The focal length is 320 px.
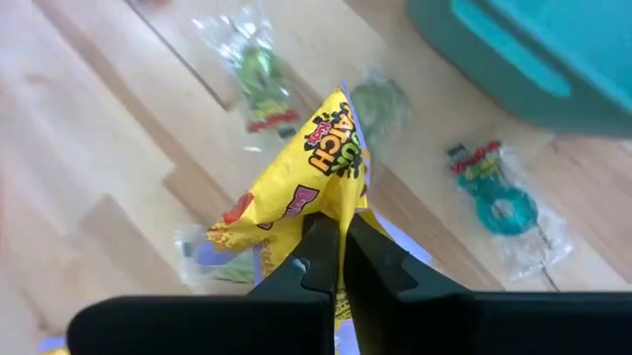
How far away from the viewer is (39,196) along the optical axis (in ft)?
0.653

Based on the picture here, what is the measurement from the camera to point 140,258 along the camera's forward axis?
190mm

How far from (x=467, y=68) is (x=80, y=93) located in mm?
218

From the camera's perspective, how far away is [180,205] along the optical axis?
185mm

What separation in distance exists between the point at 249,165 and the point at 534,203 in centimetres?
14.5

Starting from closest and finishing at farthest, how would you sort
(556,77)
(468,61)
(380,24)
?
(556,77), (468,61), (380,24)

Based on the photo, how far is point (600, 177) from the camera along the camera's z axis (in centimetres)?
15.3

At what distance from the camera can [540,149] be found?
0.512 feet

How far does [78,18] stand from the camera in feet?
0.633

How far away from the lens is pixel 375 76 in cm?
16.8

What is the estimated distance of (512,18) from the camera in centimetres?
8.8

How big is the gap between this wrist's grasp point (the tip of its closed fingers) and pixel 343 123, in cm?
3.6

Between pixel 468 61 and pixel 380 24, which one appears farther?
pixel 380 24

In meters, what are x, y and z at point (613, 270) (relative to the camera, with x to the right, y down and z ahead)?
(0.144, 0.045, 0.153)

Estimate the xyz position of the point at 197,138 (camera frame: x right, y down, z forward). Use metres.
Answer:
(-0.067, -0.021, 0.183)

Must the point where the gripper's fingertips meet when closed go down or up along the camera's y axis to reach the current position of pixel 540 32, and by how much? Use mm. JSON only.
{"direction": "up", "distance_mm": 58}

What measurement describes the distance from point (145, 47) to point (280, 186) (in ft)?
0.484

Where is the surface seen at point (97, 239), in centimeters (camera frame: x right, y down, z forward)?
(-13.2, 3.8, 19.3)

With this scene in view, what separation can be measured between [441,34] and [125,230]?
19.9cm

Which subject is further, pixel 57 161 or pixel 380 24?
pixel 57 161

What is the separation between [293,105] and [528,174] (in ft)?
0.406

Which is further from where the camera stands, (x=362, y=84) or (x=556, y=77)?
(x=362, y=84)

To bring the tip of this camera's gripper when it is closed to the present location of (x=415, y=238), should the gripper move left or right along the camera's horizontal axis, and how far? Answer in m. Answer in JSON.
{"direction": "right", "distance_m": 0.041}

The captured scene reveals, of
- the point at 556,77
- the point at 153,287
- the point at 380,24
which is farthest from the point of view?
the point at 153,287

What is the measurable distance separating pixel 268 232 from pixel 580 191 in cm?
15.2

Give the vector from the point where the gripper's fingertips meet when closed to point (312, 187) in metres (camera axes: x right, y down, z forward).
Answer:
(-0.011, -0.015, -0.011)

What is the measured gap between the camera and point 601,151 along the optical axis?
15.2cm
